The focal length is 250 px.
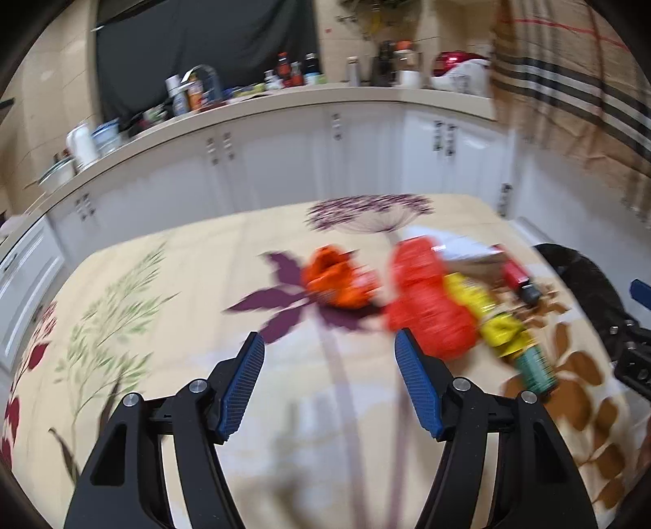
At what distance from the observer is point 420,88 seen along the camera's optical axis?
0.939 meters

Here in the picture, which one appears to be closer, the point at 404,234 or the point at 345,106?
the point at 404,234

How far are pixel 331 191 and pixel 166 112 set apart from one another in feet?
3.879

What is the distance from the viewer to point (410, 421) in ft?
0.416

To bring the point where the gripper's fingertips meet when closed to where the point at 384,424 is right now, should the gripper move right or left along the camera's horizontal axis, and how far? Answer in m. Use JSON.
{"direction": "right", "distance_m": 0.034}

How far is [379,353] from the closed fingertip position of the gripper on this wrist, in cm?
5.5

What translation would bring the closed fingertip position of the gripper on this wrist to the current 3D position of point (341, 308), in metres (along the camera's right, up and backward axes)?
(0.010, 0.006, -0.070)

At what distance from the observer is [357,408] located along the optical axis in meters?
0.138

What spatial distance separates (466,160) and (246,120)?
31.92 inches

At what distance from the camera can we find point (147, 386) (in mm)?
147

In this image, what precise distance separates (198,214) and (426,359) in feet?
3.720

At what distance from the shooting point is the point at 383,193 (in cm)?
117.1

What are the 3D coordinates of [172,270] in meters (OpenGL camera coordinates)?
(-0.191, 0.003, -0.261)

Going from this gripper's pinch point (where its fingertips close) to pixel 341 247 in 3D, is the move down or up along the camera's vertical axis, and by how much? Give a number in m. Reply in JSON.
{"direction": "up", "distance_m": 0.062}

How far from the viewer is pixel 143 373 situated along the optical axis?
0.156m

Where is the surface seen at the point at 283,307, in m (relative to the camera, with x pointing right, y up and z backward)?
(-0.038, -0.029, -0.206)

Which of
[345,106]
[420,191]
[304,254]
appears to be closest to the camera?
[304,254]

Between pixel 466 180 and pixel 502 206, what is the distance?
0.189m

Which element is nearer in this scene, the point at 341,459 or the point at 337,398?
the point at 341,459

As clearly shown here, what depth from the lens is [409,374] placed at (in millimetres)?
96

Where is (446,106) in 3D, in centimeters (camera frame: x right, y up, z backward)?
(38.6, 55.1, -62.0)

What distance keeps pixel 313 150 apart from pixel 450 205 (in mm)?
799

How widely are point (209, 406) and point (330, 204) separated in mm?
307

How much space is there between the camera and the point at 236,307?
0.210 meters

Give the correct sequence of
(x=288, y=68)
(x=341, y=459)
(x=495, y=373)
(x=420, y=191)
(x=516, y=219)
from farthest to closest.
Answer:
(x=288, y=68) → (x=420, y=191) → (x=516, y=219) → (x=495, y=373) → (x=341, y=459)

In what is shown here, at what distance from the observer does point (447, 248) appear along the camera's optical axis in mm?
209

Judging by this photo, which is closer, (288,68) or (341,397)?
(341,397)
